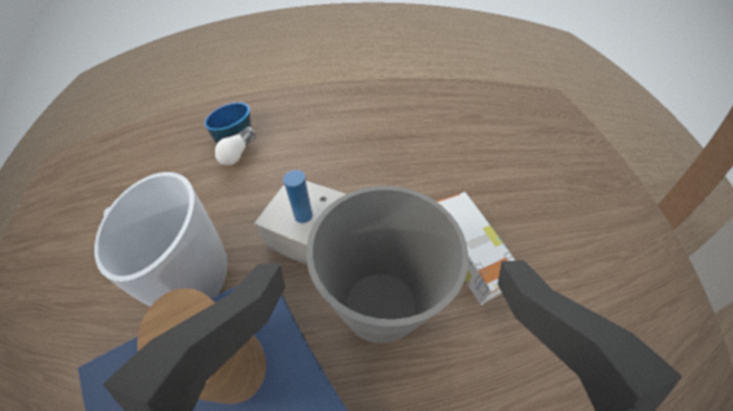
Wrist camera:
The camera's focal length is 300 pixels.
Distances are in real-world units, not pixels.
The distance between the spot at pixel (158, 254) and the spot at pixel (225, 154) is 12 centimetres.
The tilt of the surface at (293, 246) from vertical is 1 deg.
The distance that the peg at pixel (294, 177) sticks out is 4 centimetres.
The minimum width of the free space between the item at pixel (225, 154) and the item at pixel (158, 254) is 8 centimetres.
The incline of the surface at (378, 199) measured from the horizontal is 82 deg.
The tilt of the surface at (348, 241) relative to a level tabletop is 82 deg.
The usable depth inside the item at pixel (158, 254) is 7 centimetres.
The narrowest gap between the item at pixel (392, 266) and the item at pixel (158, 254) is 8 centimetres.
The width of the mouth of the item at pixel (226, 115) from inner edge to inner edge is 5 centimetres.
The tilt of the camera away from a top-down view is 39 deg.
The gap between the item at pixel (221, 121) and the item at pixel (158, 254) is 12 centimetres.
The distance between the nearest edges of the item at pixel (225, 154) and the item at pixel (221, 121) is 1 centimetre.
